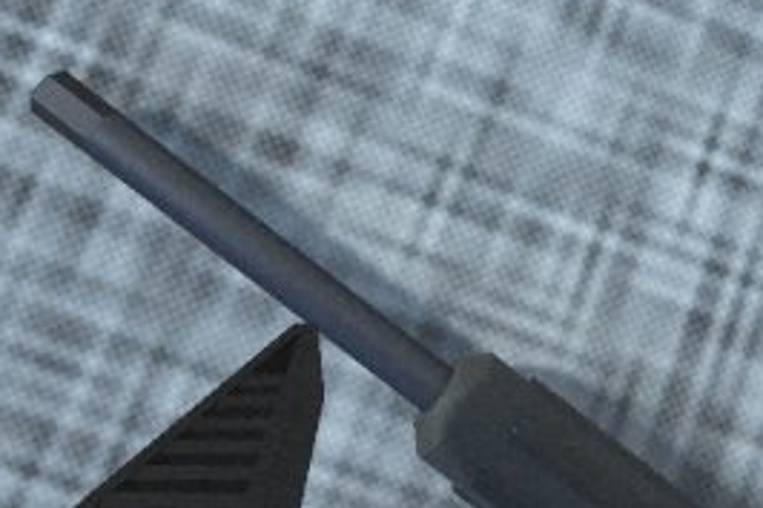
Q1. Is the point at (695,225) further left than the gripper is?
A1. No

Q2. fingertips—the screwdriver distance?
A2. 23 mm

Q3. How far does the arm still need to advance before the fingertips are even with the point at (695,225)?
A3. 44 mm

